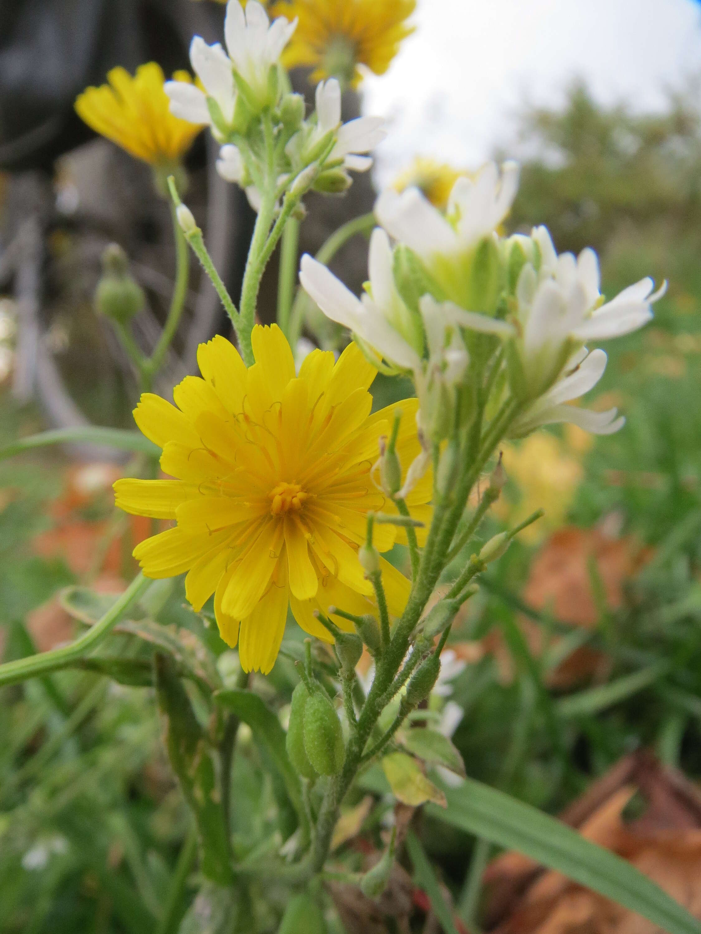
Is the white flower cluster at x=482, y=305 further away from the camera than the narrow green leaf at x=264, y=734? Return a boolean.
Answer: false
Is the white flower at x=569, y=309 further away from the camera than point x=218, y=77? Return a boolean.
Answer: false
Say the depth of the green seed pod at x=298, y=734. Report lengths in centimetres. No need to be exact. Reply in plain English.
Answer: The estimated depth of the green seed pod at x=298, y=734 from the camera is 7 centimetres.
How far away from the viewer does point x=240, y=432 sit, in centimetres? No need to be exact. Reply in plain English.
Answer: Measured from the camera, point x=240, y=432 is 7 centimetres away.
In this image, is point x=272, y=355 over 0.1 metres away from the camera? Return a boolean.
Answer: false
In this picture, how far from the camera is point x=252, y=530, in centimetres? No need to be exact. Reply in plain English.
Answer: Seen from the camera, point x=252, y=530 lies at a depth of 7 centimetres.
